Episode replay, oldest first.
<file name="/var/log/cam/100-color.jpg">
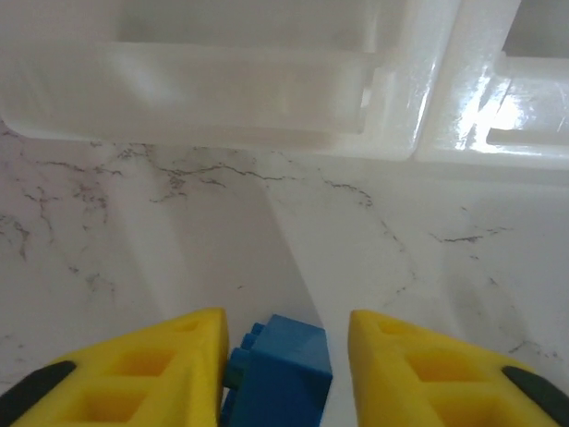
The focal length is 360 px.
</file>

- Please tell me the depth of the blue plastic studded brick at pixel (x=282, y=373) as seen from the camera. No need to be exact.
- ~0.08 m
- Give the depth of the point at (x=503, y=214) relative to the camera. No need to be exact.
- ~0.12 m
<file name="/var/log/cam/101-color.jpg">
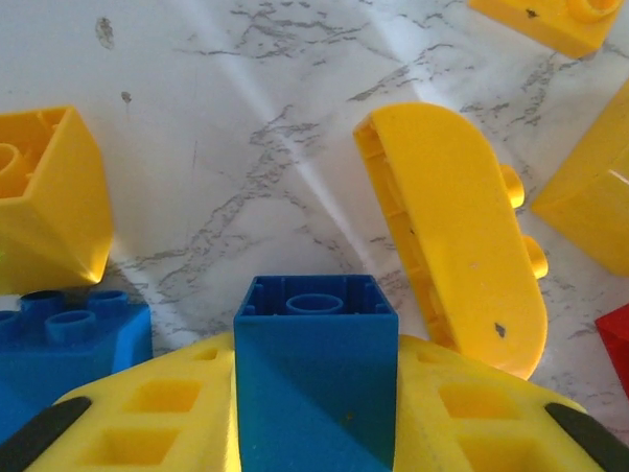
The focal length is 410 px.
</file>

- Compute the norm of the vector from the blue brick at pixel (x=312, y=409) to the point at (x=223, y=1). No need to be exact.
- ~0.10 m
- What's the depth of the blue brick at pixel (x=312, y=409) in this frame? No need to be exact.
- ~0.08 m
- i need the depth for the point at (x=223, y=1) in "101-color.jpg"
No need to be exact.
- ~0.10 m
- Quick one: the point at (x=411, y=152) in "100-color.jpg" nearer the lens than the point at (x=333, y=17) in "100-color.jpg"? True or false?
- true
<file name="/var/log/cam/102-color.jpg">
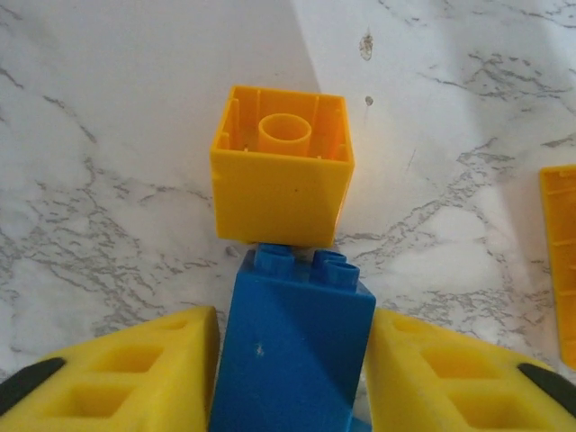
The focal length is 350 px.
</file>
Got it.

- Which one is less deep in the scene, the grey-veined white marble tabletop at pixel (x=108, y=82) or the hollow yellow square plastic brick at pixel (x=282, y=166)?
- the hollow yellow square plastic brick
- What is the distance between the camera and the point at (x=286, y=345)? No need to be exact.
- ~0.08 m
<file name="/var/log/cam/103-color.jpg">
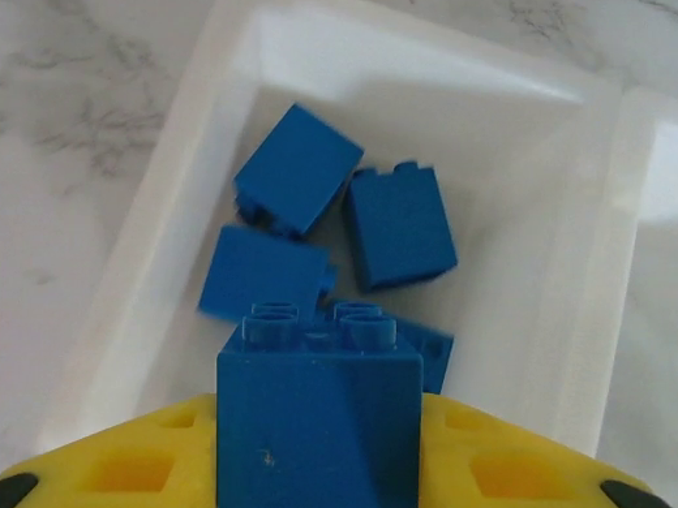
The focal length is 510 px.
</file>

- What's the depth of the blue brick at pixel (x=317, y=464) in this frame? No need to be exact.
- ~0.08 m
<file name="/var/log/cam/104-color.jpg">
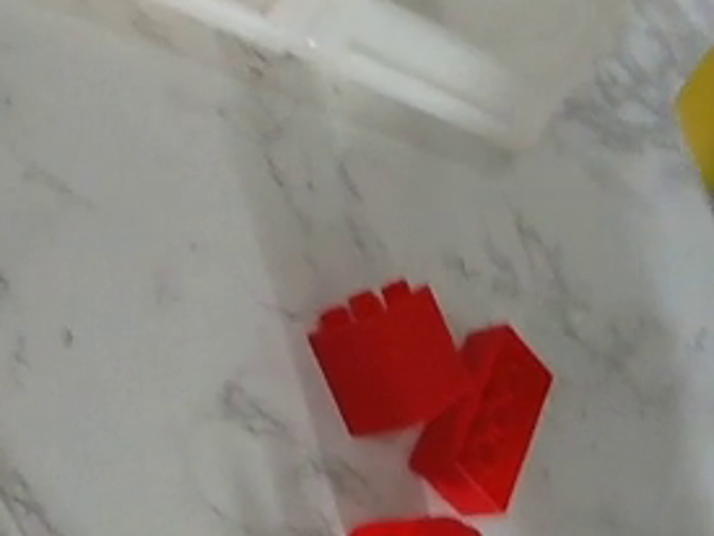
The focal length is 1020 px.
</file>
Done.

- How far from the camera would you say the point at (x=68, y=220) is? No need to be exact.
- ~0.29 m
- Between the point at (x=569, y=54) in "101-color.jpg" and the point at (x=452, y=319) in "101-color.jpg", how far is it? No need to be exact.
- ~0.08 m
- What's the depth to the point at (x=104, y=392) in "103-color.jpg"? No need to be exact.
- ~0.12 m
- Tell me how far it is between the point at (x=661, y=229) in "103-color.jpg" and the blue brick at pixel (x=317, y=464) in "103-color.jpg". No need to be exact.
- ~0.19 m
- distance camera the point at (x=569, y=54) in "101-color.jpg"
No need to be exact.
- ~0.10 m
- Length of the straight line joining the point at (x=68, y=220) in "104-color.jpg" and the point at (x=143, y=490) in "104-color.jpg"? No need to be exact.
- ~0.08 m
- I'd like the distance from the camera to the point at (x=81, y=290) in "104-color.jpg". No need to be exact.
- ~0.29 m
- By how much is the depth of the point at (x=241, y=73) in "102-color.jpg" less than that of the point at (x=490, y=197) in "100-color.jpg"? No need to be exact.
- 0.02 m
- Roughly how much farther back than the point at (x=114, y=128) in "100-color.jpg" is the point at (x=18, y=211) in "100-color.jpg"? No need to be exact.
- ~0.03 m
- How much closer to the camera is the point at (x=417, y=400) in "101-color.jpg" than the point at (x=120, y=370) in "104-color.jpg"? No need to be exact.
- 0.22 m
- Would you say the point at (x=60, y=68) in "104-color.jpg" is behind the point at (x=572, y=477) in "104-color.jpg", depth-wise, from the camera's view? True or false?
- false
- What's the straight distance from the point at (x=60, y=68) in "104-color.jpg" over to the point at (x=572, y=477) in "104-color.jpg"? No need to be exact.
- ~0.26 m
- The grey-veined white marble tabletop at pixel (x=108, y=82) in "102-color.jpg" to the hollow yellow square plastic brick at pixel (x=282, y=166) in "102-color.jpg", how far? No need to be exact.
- ~0.06 m
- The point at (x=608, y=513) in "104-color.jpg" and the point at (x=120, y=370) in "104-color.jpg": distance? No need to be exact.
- ~0.24 m
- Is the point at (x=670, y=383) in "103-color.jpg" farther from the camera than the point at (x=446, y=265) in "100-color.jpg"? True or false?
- true
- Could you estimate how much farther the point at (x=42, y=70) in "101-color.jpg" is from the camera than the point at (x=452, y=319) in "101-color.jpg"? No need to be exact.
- ~0.02 m
